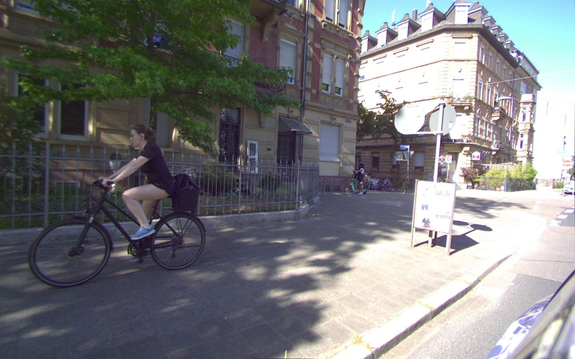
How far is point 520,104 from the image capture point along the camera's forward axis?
41.0 metres

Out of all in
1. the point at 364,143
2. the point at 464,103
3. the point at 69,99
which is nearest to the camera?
the point at 69,99

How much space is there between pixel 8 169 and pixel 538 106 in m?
63.2

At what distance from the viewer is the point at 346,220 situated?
766cm

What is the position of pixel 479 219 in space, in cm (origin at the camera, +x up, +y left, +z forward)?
(-132, -614, 933)

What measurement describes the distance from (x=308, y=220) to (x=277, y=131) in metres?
7.60

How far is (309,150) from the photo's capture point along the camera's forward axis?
15.2 m

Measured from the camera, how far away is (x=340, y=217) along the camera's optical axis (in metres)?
8.01

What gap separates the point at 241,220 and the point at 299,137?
9.22 m

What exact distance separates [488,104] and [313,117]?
88.2ft

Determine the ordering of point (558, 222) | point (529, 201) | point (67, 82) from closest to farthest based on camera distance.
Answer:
1. point (67, 82)
2. point (558, 222)
3. point (529, 201)

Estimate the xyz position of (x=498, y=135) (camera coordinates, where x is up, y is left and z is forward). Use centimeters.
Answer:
(461, -2541, 3515)

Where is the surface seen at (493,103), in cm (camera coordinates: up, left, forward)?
(767, -2306, 3271)

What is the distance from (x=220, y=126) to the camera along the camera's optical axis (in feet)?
40.9

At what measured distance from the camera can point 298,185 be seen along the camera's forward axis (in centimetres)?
733

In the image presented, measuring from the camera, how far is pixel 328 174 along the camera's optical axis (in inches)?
637

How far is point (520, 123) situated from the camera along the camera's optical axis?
40.5 meters

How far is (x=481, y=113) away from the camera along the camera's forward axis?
30859 millimetres

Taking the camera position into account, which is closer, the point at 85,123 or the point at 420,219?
the point at 420,219

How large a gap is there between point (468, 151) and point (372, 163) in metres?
10.4

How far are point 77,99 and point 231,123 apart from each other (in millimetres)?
7128

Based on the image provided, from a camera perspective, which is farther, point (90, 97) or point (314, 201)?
point (314, 201)

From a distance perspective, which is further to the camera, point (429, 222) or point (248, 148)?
point (248, 148)
